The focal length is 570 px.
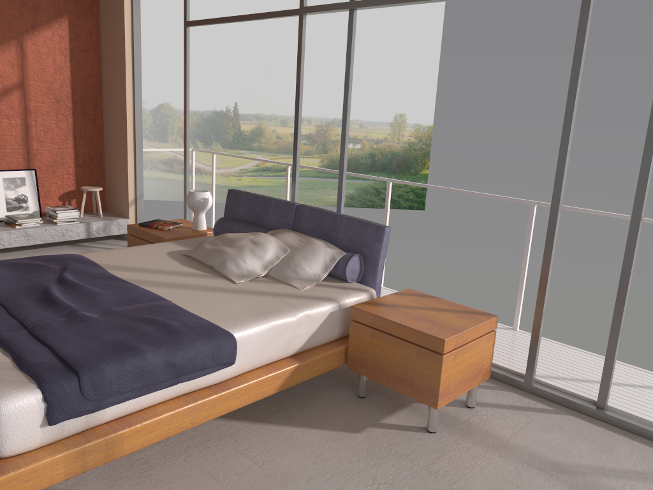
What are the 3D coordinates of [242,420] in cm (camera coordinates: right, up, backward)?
(-45, -94, -303)

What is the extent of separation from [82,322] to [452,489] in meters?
1.88

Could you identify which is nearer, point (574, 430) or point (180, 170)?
point (574, 430)

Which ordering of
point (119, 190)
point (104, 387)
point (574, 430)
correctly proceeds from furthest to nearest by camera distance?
1. point (119, 190)
2. point (574, 430)
3. point (104, 387)

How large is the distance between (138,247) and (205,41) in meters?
19.8

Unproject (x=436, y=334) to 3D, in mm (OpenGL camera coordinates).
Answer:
(561, -457, -2882)

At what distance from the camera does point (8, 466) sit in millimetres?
2069

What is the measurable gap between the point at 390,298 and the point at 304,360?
26.1 inches

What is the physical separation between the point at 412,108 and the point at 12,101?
19336 mm

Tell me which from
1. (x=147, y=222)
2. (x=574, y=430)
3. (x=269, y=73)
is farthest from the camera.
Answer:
(x=269, y=73)

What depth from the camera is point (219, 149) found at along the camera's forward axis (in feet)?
75.8

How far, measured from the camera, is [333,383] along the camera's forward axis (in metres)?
3.50

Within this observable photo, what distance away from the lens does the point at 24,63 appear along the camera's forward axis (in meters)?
6.06

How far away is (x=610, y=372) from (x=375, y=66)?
2138cm

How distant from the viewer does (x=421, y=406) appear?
3298 mm

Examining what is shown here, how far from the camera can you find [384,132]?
23.7 m

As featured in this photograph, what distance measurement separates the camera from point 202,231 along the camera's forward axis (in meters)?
4.87

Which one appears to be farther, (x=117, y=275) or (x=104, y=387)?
(x=117, y=275)

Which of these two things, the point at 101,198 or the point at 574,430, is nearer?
the point at 574,430

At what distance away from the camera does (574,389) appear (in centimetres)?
345

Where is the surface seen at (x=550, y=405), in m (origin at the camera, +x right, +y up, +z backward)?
(1.35, -0.96, -3.40)

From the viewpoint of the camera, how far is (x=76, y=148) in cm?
664

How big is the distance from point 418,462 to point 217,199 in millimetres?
21587
